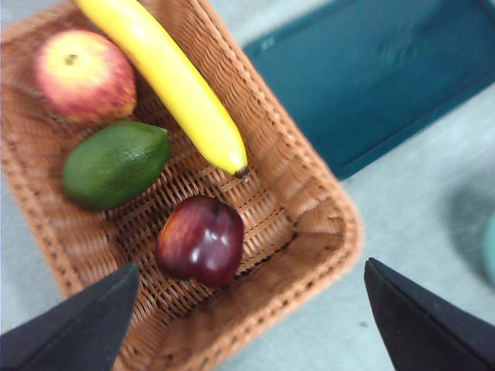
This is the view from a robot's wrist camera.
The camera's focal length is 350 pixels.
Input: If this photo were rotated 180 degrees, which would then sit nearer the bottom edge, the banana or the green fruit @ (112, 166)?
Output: the banana
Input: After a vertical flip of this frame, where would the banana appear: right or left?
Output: left
